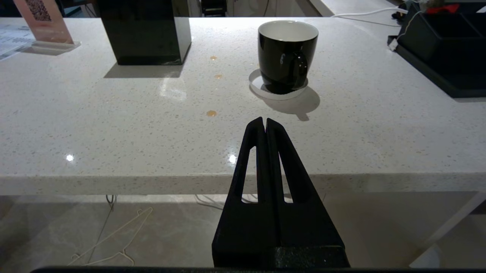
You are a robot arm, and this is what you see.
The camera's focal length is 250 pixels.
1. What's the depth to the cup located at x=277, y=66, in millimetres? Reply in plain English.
The cup located at x=277, y=66 is at a depth of 369mm.
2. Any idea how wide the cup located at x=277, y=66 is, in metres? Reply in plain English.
Edge to edge, the cup located at x=277, y=66 spans 0.081m.
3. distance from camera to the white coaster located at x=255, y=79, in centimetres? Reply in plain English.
From where the picture was taken, the white coaster located at x=255, y=79 is about 43.3cm away.
